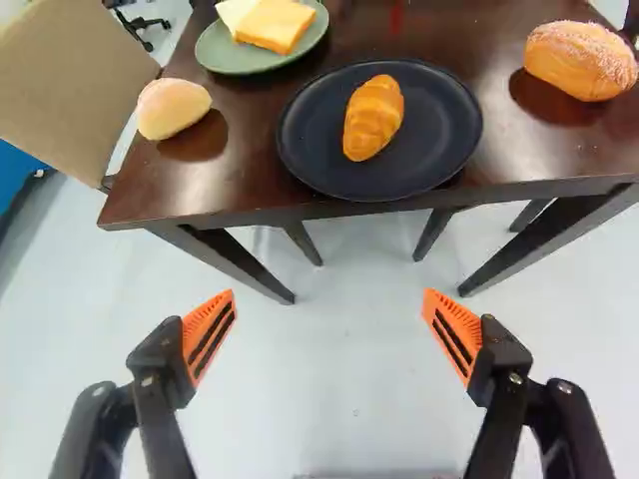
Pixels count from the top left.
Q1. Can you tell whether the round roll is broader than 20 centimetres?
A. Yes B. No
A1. B. No

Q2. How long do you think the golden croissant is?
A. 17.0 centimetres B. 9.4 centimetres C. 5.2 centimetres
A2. B. 9.4 centimetres

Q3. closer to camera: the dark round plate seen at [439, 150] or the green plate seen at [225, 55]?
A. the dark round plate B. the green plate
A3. A. the dark round plate

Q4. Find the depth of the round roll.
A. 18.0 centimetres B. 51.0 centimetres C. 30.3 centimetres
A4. C. 30.3 centimetres

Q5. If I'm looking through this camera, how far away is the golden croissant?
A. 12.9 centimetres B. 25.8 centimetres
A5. B. 25.8 centimetres

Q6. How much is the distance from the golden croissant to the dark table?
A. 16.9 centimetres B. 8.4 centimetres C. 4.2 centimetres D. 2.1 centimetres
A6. A. 16.9 centimetres

